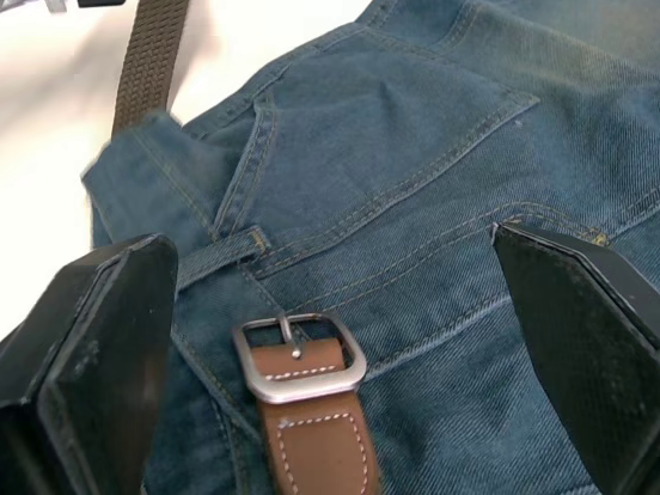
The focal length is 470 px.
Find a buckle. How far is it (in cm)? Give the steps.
Pixel: (300, 355)
Endpoints: (243, 366), (358, 347)
Apparent size = √((358 − 243)² + (366 − 347)²) = 117 px
Physical size ≈ 4.2 cm
Depth = focal length × physical size / apparent size = 470 × 4.2 / 117 = 16.9 cm
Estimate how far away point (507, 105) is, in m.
0.262
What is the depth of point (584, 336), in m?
0.071
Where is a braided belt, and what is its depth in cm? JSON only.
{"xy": [151, 52], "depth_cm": 30.1}
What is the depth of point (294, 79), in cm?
31.2
